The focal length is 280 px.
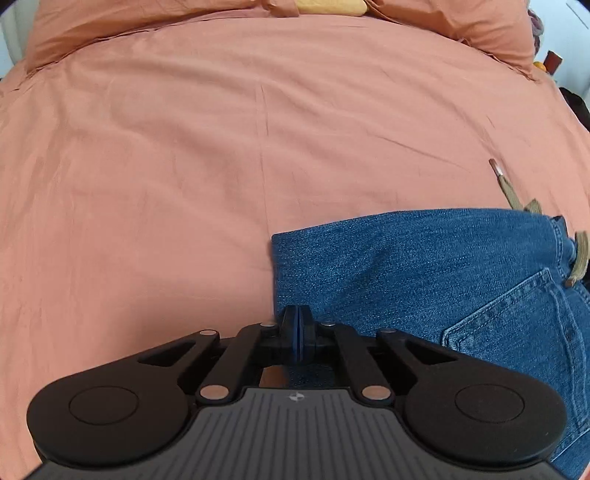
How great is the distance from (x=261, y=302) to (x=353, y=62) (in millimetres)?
330

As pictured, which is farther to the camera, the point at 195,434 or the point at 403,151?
the point at 403,151

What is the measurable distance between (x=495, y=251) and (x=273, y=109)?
0.22 m

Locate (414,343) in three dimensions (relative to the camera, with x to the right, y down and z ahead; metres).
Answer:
(0.038, 0.031, 0.087)

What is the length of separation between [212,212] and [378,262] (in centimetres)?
10.5

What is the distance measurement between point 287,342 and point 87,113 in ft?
1.09

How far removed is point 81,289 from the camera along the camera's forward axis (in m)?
0.13

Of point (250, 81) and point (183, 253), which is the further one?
point (250, 81)

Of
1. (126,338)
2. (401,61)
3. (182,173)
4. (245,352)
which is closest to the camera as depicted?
(245,352)

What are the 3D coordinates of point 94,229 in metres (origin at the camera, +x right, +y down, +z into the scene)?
(-0.145, -0.017, 0.150)

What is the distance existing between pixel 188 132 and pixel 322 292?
171 millimetres

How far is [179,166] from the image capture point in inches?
7.16

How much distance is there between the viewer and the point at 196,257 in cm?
14.9

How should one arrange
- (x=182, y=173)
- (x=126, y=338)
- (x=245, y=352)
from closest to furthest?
(x=245, y=352), (x=126, y=338), (x=182, y=173)

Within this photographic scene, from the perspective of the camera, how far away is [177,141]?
0.20 m

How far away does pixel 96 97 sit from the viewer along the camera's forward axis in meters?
0.23

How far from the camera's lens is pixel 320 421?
0.172ft

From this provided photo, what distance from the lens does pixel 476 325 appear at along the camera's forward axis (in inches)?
5.65

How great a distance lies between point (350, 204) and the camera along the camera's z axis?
0.18 m

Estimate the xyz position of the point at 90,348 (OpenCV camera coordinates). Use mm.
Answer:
(-122, 53, 116)

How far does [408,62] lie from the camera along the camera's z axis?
33.0 cm

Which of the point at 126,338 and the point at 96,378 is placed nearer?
the point at 96,378

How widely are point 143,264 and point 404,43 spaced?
536mm
